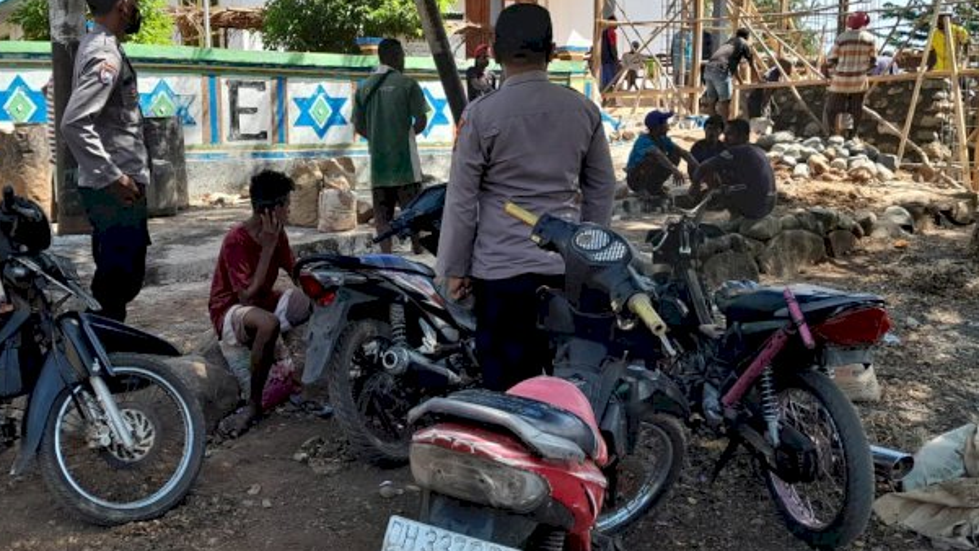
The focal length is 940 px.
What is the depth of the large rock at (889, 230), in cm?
850.0
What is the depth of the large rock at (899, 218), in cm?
898.4
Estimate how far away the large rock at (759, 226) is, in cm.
718.4
